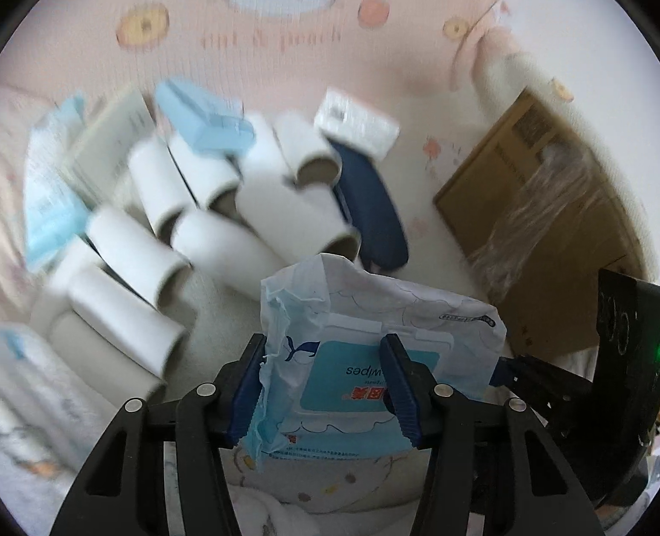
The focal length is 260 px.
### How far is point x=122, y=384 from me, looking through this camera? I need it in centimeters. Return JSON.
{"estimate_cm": 11.4}

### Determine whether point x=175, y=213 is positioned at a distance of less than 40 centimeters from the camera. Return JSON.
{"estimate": true}

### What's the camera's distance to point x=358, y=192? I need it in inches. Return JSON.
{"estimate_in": 8.8}

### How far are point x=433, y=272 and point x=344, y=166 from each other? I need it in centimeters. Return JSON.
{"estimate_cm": 14.0}

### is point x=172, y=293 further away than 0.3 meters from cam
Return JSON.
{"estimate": false}

